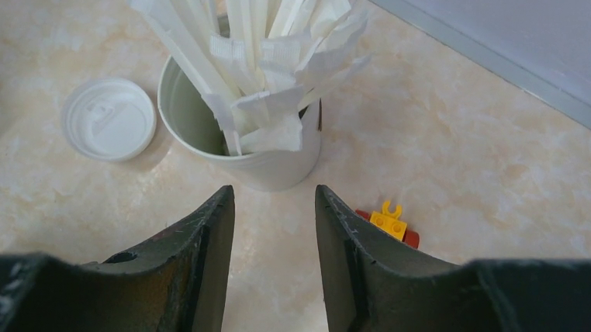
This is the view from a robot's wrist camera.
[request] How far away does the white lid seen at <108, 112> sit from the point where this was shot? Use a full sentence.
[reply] The camera is separated from the white lid seen at <108, 112> by 36.4 cm.
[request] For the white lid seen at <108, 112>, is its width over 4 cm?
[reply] yep
